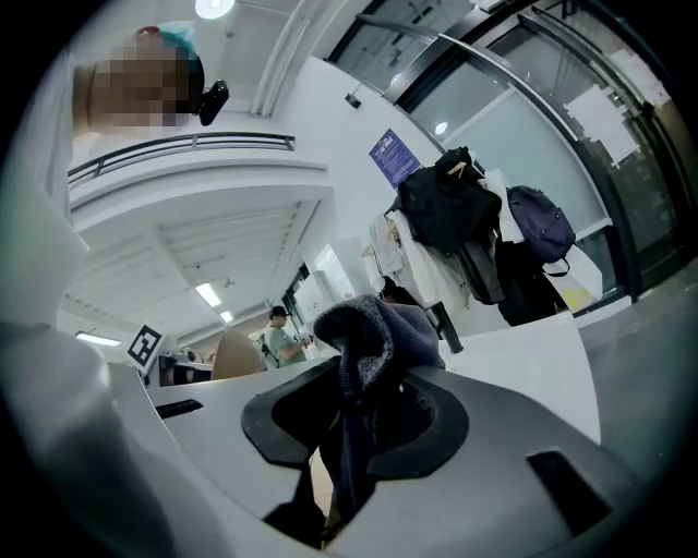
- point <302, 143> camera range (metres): 1.932
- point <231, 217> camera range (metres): 1.699
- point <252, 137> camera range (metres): 1.653
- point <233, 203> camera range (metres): 1.284
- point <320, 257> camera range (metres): 1.718
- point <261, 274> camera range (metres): 3.459
